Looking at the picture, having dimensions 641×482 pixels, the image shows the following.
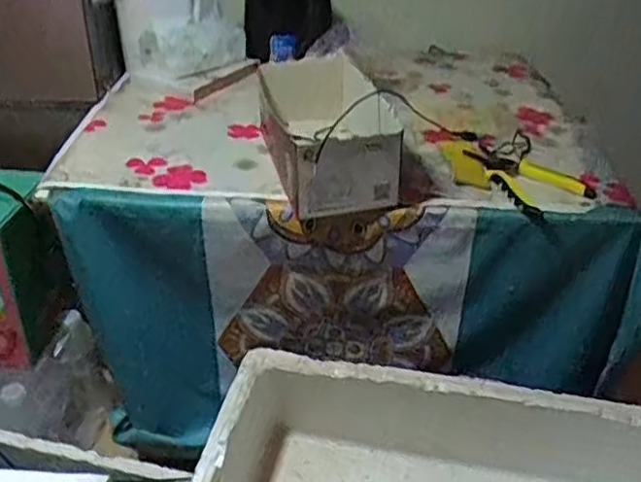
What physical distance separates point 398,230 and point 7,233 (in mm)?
511

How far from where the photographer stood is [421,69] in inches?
40.53

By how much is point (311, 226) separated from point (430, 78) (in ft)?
1.24

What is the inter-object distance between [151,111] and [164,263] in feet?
0.87

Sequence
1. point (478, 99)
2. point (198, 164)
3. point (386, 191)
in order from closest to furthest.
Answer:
1. point (386, 191)
2. point (198, 164)
3. point (478, 99)

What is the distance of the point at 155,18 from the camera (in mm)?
1011

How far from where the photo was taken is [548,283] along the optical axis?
2.827 feet

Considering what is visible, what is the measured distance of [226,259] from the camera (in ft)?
2.70

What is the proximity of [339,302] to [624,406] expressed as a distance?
1.137 ft

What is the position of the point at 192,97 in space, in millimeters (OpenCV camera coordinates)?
(-189, -212, 1007)

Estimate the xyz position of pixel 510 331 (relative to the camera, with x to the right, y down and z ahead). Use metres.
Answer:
(0.258, 0.123, 0.925)

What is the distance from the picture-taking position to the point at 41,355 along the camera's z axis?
1.00 meters

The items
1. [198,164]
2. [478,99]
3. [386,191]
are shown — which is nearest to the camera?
[386,191]

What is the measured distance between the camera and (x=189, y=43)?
1.03 metres

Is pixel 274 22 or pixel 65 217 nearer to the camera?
pixel 65 217

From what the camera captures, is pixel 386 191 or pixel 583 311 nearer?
pixel 386 191

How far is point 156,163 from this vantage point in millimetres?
848

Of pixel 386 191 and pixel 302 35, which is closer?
pixel 386 191

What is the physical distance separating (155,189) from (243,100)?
30.0 cm

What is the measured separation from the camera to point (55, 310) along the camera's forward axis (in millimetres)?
1010

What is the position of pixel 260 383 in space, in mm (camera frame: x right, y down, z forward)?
(-71, 169, 808)

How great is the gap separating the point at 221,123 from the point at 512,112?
0.42 m

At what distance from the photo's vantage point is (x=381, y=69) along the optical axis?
3.622 feet
